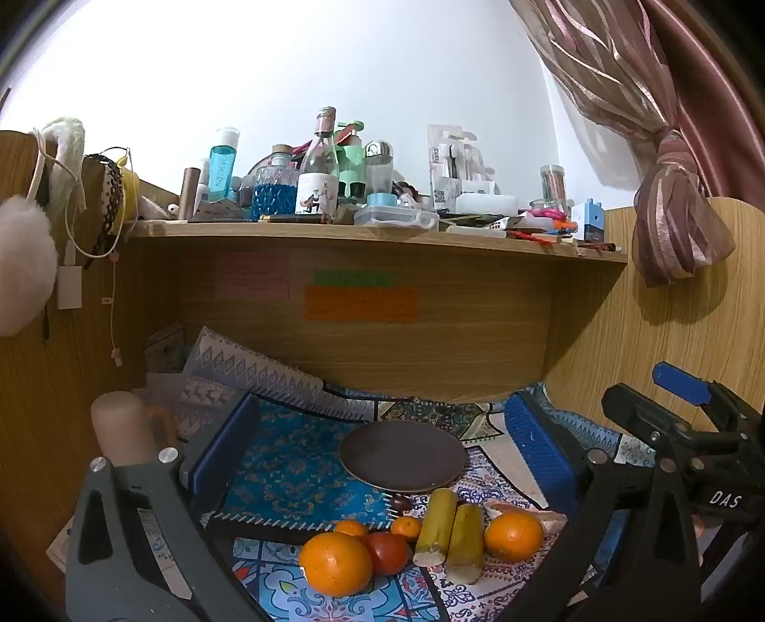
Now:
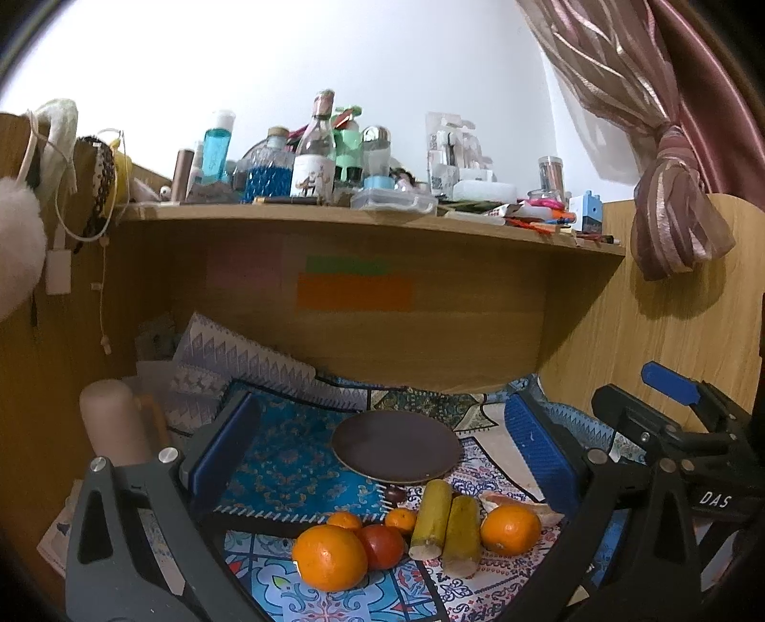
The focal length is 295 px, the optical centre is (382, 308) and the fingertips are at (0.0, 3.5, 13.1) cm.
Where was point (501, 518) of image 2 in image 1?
[505, 525]
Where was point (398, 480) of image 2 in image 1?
[404, 489]
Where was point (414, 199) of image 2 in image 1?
[416, 215]
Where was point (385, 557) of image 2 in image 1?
[390, 563]
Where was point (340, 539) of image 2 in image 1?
[346, 545]
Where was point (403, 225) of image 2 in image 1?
[405, 240]
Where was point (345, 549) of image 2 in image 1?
[351, 555]
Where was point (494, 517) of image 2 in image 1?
[498, 524]
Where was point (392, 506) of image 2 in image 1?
[398, 515]
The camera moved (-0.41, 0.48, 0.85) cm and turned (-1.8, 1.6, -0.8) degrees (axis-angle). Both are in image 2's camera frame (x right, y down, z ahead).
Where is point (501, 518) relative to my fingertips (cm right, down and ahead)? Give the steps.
Same point in image 1: (505, 525)
Lens distortion: too large to triangulate
Estimated depth ~ 21.1 cm
Right of the camera ~ 11.4 cm
Down from the camera ~ 20.1 cm
Offset = (right, down, depth) - fingertips = (11.4, 20.1, 21.1) - (0.0, 3.5, 13.1) = (11.4, 16.6, 8.0) cm
Is that point where the fingertips would close? no
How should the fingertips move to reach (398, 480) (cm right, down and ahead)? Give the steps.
Same point in image 1: (404, 489)
Lens distortion: too large to triangulate
Estimated depth ~ 32.7 cm
Right of the camera ~ 2.0 cm
Down from the camera ~ 21.7 cm
Offset = (right, down, depth) - fingertips = (2.0, 21.7, 32.7) - (0.0, 3.5, 13.1) = (2.0, 18.2, 19.6) cm
Is that point where the fingertips would close? no
